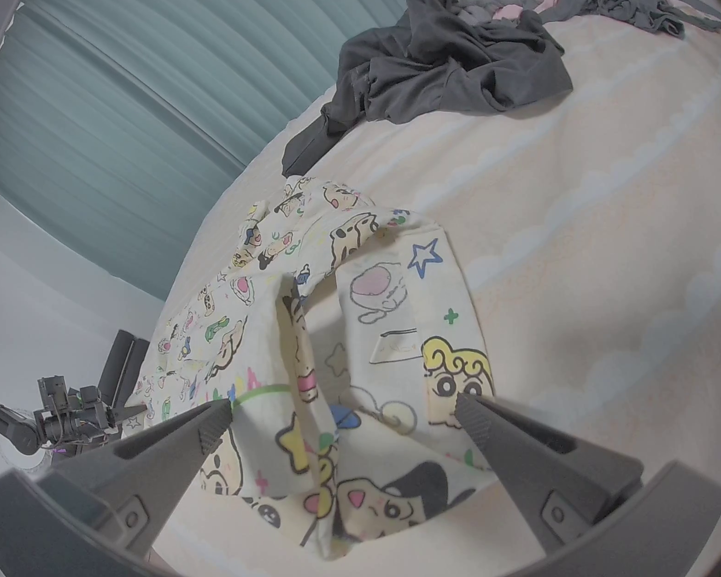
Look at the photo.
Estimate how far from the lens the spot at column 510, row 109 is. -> 0.142 m
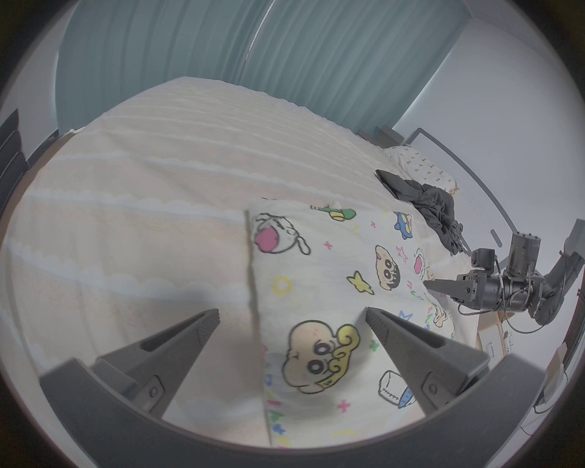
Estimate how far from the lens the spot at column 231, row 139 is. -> 0.246 m
